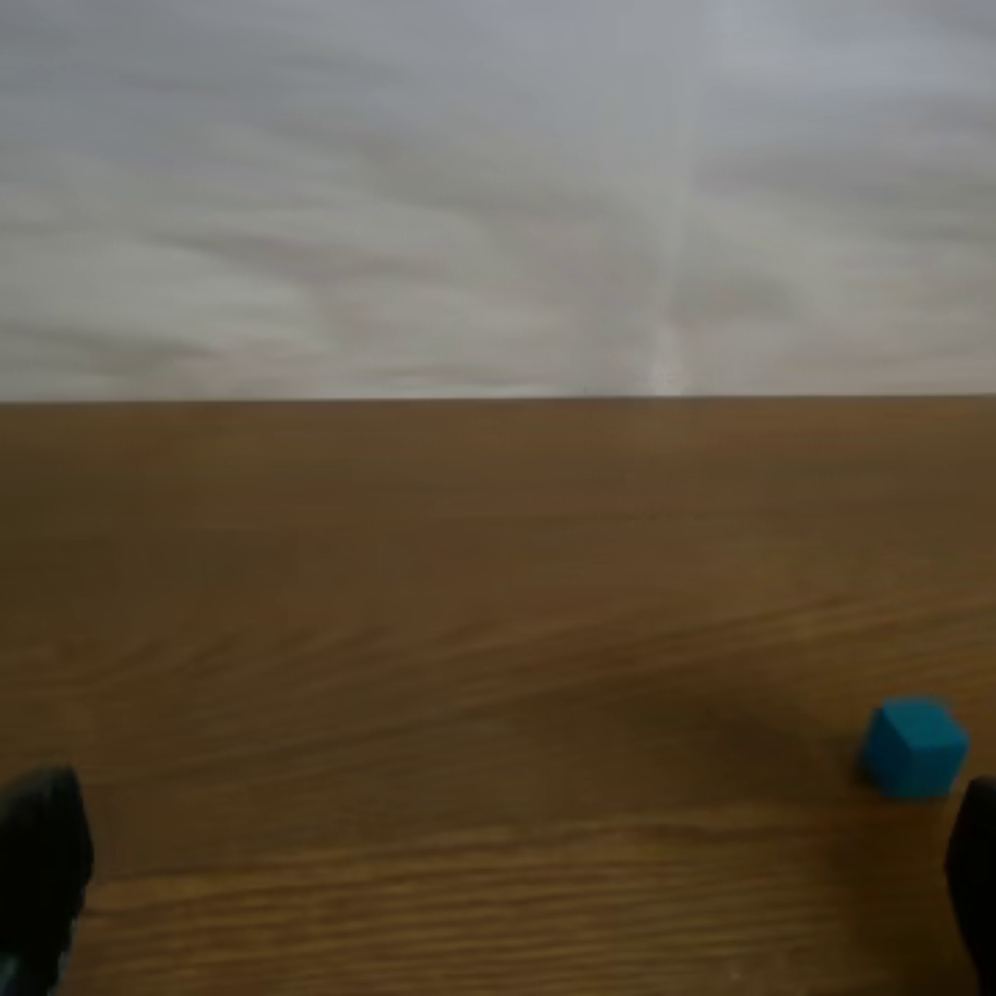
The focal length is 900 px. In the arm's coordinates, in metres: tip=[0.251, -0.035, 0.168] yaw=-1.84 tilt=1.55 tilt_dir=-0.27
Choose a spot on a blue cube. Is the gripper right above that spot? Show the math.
Blue cube: at (914, 748)
Going straight down, the gripper lands: below the picture
Gap right in the picture ≈ 0.152 m
Gap up in the picture ≈ 0.193 m
Picture right, in the arm's axes = (cos(yaw), sin(yaw)) = (cos(-1.84), sin(-1.84)) = (-0.266, -0.964)
Picture up, in the arm's axes = (-sin(yaw), cos(yaw)) = (0.964, -0.266)
Move = gap right * picture right + gap up * picture up = 0.152 * (-0.266, -0.964) + 0.193 * (0.964, -0.266) = (0.146, -0.198) m
Goal = tip + move = (0.251, -0.035) + (0.146, -0.198) = (0.397, -0.233) m
Length of the move = sqrt(0.146^2 + (-0.198)^2) = 0.246 m
Lined up (within 0.02 m)? 0.246 >= 0.02, so no
